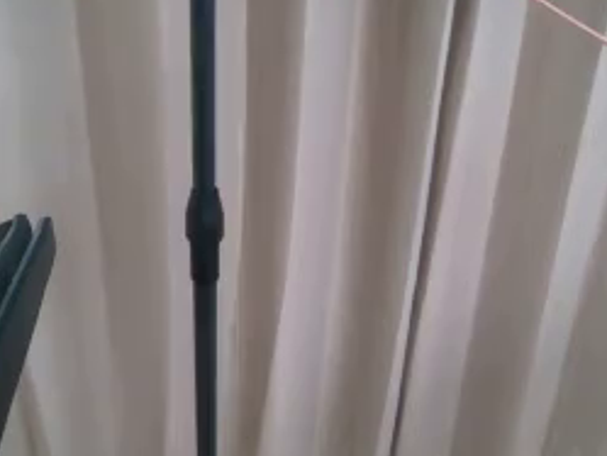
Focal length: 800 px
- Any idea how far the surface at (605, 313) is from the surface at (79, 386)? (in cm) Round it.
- 88 cm
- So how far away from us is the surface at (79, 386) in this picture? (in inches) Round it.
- 52 in
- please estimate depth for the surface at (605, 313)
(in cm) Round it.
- 134 cm
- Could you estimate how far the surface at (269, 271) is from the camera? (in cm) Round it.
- 119 cm
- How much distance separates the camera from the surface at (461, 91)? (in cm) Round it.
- 105 cm
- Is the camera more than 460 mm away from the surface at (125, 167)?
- yes
